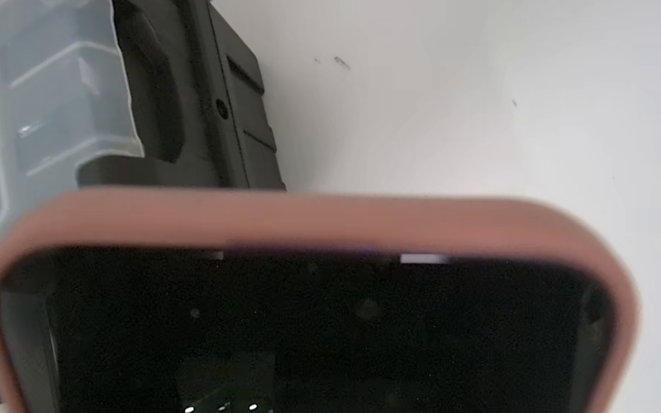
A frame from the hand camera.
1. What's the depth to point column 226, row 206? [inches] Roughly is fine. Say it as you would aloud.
two inches
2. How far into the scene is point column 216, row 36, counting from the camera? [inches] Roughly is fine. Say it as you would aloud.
eleven inches
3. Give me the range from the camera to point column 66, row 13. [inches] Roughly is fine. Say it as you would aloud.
eight inches
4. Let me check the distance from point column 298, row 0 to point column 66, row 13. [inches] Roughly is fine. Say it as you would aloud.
eight inches
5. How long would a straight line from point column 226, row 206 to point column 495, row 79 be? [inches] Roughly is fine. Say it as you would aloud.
twelve inches
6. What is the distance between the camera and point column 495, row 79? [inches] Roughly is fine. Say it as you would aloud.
thirteen inches
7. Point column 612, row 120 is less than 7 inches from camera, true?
no
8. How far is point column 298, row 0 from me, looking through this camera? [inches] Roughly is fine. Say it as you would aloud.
fifteen inches
